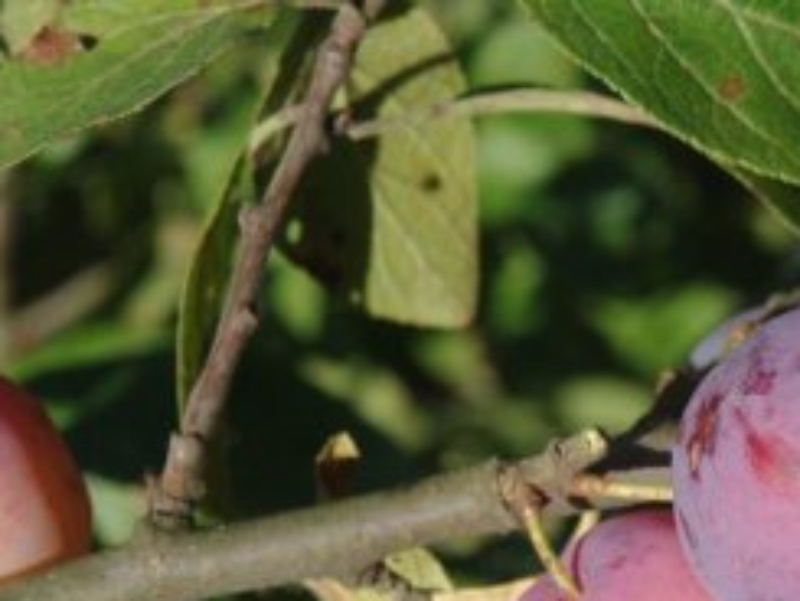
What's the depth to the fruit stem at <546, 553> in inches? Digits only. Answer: 11.6
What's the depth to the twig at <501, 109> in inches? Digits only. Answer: 13.4
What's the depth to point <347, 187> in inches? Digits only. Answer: 14.3
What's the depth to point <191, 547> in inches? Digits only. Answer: 12.1
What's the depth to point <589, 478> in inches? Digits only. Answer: 11.5
